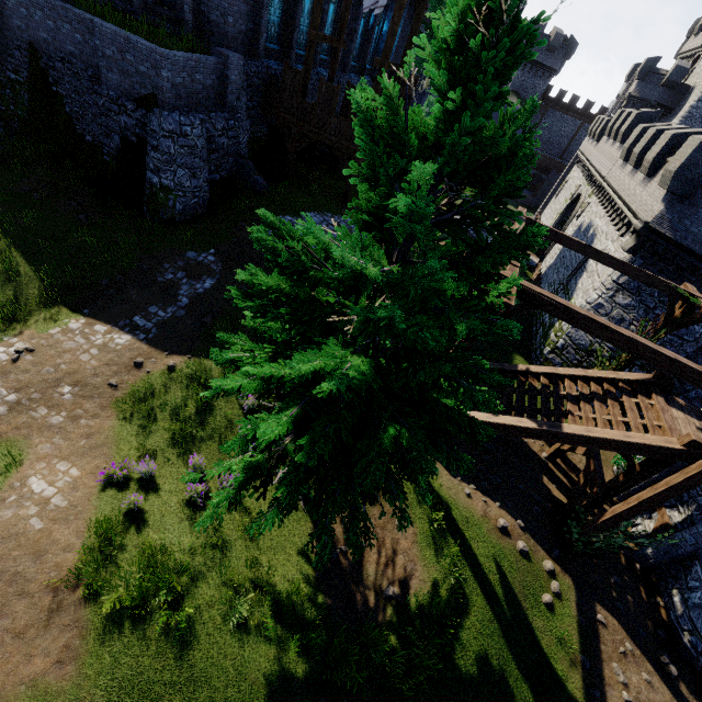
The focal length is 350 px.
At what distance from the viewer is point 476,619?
347 inches

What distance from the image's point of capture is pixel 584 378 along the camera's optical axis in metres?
12.4

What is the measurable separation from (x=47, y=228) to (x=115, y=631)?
1502 cm

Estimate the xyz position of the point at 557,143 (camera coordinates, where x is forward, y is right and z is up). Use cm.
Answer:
(5103, 3006, 3022)

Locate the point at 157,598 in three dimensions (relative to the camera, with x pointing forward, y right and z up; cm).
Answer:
(726, -400, -511)

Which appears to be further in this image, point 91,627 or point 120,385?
point 120,385

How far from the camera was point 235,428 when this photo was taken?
35.8 feet

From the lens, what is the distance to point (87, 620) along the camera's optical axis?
22.4ft

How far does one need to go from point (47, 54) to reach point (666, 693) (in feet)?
103

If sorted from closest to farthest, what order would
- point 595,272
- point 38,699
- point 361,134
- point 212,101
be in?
1. point 361,134
2. point 38,699
3. point 212,101
4. point 595,272

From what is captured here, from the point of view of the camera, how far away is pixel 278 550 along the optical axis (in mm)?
8984

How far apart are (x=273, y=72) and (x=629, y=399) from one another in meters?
22.8

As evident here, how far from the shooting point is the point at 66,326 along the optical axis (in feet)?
40.5

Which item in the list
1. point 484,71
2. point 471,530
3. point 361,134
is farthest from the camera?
point 471,530

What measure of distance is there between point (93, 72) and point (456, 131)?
63.3 ft

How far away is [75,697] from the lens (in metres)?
6.17

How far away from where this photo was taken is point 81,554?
24.2 feet

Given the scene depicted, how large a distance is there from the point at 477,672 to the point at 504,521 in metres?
3.73

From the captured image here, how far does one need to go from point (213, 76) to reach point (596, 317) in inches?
713

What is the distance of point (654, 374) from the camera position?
11.5 meters

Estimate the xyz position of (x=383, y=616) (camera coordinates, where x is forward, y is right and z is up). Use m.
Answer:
(8.41, 0.78, -6.38)

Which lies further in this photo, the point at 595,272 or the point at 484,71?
the point at 595,272

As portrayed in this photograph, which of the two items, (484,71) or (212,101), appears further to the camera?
(212,101)
